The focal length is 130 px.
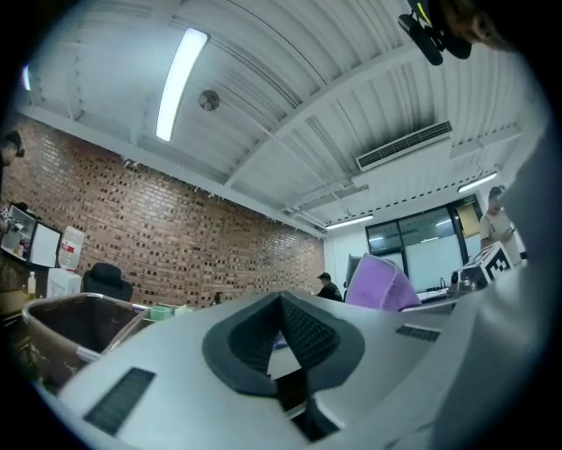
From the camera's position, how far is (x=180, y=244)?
2.081m

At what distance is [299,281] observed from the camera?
4188 millimetres

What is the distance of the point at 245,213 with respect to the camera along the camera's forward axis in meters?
3.359

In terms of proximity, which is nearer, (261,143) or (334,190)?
(261,143)

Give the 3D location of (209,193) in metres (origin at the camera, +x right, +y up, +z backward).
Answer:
(-1.716, 0.755, -2.740)

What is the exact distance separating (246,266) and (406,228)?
240.25 inches

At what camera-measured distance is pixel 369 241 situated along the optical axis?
16.766 ft

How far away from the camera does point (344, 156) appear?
250.9 centimetres

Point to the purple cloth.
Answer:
(379, 281)

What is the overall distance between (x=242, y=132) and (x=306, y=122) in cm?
115.2

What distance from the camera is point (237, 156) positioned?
2.560 metres

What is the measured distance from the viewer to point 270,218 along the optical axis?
12.984 feet

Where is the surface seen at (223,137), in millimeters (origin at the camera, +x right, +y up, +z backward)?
(-1166, 1704, -2115)

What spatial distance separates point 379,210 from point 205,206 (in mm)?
5721

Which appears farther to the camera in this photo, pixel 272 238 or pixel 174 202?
pixel 272 238

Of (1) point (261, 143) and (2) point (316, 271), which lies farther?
(2) point (316, 271)

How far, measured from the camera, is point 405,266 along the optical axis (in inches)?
157.29

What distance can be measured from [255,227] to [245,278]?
4.380ft
